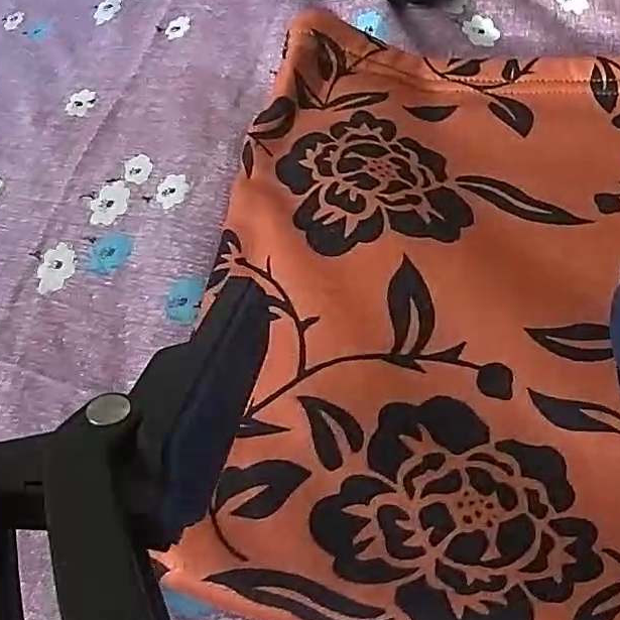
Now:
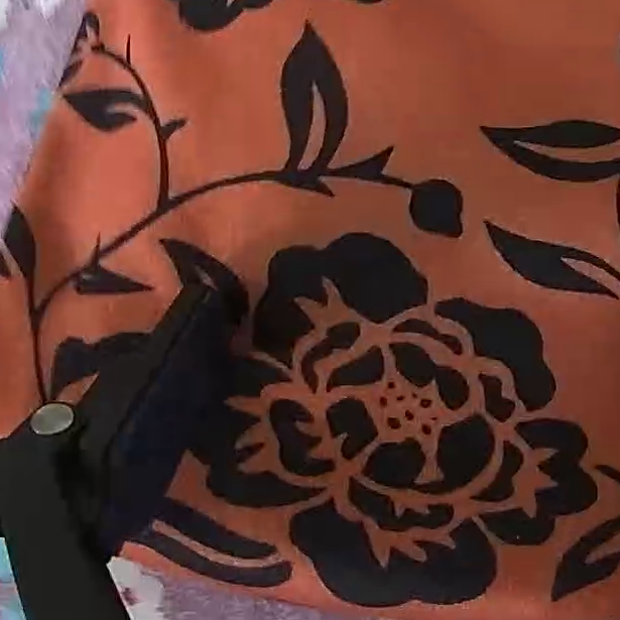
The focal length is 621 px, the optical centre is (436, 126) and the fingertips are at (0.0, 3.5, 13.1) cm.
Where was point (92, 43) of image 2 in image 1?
[235, 257]
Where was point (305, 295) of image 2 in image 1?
[406, 434]
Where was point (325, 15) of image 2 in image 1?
[416, 249]
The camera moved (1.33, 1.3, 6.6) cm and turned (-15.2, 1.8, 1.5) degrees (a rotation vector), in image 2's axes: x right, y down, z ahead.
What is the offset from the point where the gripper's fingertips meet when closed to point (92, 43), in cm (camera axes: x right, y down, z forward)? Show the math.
Match in image 1: (235, 257)
Lens distortion: too large to triangulate
Depth by eye ≈ 14.6 cm
Right of the camera ≈ -9.1 cm
Down from the camera ≈ -2.2 cm
Offset = (right, down, depth) - fingertips = (-9.1, -2.2, 14.6) - (0.0, 3.5, 13.1) = (-9.1, -5.7, 1.5) cm
Would closing now pinch that exact spot? no
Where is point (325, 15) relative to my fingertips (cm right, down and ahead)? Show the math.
Match in image 1: (416, 249)
Lens distortion: small
Without the rotation = (416, 249) rotated by (15.2, -1.8, -1.5) degrees = (398, 83)
Shift in x = 398 - 325 = 73 px
Pixels from centre = 398 - 436 = -38 px
Depth = (focal length · move right - pixels from centre · move ahead) / shift = (621 · 1.33 - (-38) · 6.6) / 73 = (825.93 - (-250.8)) / 73 = 1076.73 / 73 = 14.7 cm
Right of the camera = (x - centre x) · depth / focal length = (325 - 436) · 14.7 / 621 = -2.6 cm
Down from the camera = (y - centre y) · depth / focal length = (15 - 126) · 14.7 / 621 = -2.6 cm
Offset = (right, down, depth) - fingertips = (-2.6, -2.6, 14.7) - (0.0, 3.5, 13.1) = (-2.6, -6.1, 1.6) cm
Would closing now pinch that exact spot? no
